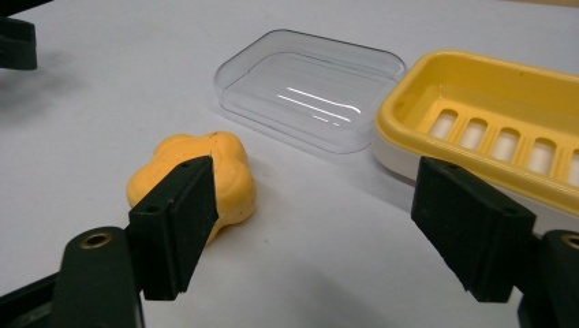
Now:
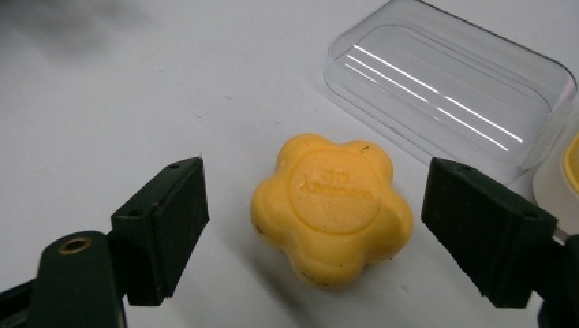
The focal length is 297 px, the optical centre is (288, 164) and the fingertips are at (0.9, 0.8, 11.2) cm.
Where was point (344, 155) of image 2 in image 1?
[197, 142]
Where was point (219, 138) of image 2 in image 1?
[129, 160]
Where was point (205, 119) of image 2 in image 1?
[120, 148]
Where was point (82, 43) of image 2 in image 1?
[28, 111]
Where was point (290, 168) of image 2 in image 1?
[154, 158]
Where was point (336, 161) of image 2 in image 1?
[190, 147]
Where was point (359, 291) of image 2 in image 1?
[226, 250]
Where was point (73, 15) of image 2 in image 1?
[22, 94]
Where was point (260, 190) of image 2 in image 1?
[132, 178]
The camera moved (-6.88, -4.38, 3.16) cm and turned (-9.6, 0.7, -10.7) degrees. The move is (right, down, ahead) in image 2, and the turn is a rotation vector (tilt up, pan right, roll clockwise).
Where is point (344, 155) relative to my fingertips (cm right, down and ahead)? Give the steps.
In image 1: (197, 142)
Lens distortion: small
Without the rotation = (197, 142) rotated by (9.6, -0.7, 10.7) degrees = (201, 73)
Shift in x = 201 - 344 = -143 px
Pixels from centre = 201 - 288 = -87 px
Depth = (focal length · move right - pixels from centre · move ahead) / shift = (297 · (-6.88) - (-87) · 3.16) / (-143) = (-2043.36 - (-274.92)) / (-143) = -1768.44 / (-143) = 12.4 cm
Right of the camera = (x - centre x) · depth / focal length = (344 - 288) · 12.4 / 297 = 2.3 cm
Down from the camera = (y - centre y) · depth / focal length = (155 - 164) · 12.4 / 297 = -0.4 cm
From the fingertips = (right, down, depth) - fingertips = (2.3, -0.4, 12.4) - (0.9, 0.8, 11.2) = (1.4, -1.2, 1.2) cm
Is that point where the fingertips would close? maybe
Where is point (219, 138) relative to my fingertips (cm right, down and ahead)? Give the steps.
In image 1: (129, 160)
Lens distortion: small
Without the rotation = (129, 160) rotated by (9.6, -0.7, 10.7) degrees = (129, 79)
Shift in x = 129 - 219 = -90 px
Pixels from centre = 129 - 288 = -159 px
Depth = (focal length · move right - pixels from centre · move ahead) / shift = (297 · (-6.88) - (-159) · 3.16) / (-90) = (-2043.36 - (-502.44)) / (-90) = -1540.92 / (-90) = 17.1 cm
Right of the camera = (x - centre x) · depth / focal length = (219 - 288) · 17.1 / 297 = -4.0 cm
Down from the camera = (y - centre y) · depth / focal length = (138 - 164) · 17.1 / 297 = -1.5 cm
From the fingertips = (right, down, depth) - fingertips = (-4.0, -1.5, 17.1) - (0.9, 0.8, 11.2) = (-4.9, -2.3, 5.9) cm
Is that point where the fingertips would close? no
